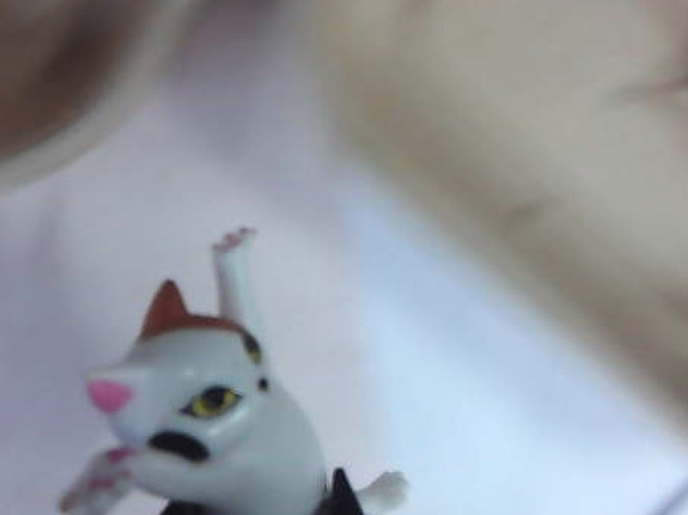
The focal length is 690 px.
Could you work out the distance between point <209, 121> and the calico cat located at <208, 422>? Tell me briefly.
The distance is about 10.5 centimeters.

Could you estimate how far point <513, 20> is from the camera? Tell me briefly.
Close to 17.1 centimeters.

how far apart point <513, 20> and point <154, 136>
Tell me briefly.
Roughly 9.4 centimeters in a straight line.

